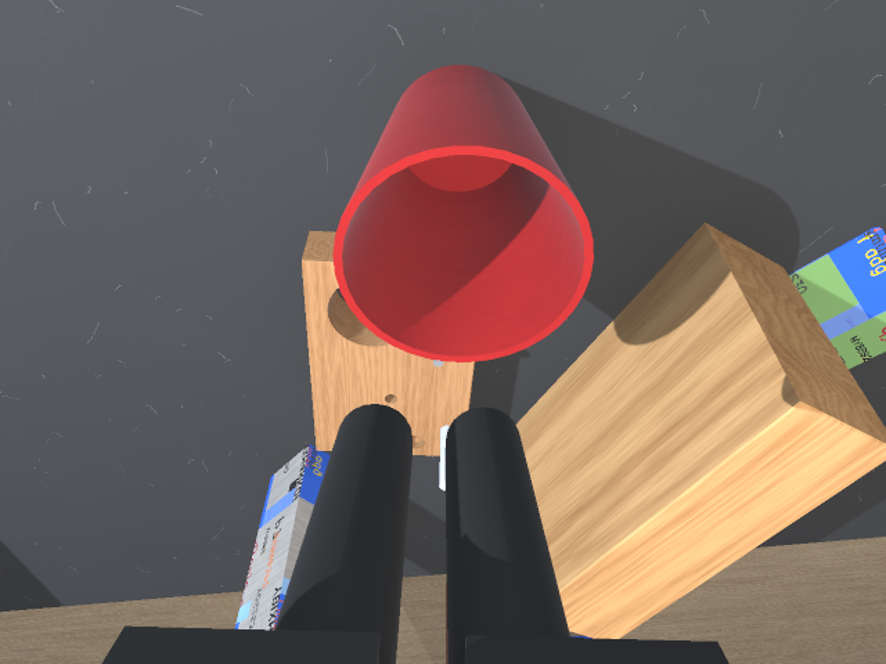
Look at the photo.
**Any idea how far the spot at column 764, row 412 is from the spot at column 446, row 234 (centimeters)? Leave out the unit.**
14.8

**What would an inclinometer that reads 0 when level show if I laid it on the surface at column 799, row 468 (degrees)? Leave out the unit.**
0

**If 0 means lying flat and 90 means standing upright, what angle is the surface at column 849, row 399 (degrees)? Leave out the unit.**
90

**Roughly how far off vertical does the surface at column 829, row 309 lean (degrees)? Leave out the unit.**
90

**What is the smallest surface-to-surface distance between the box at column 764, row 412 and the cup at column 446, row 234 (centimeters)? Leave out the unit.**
8.5

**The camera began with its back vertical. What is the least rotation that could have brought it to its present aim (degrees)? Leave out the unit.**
50

